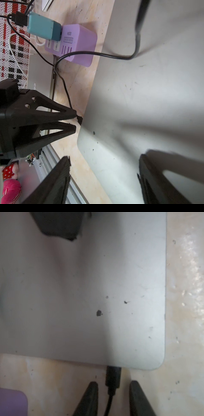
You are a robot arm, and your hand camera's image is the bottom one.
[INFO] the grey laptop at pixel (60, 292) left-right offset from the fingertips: 4.0 centimeters to the left
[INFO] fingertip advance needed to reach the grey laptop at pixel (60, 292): 4.3 centimeters
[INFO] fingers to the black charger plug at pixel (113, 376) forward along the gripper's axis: 0.9 centimeters
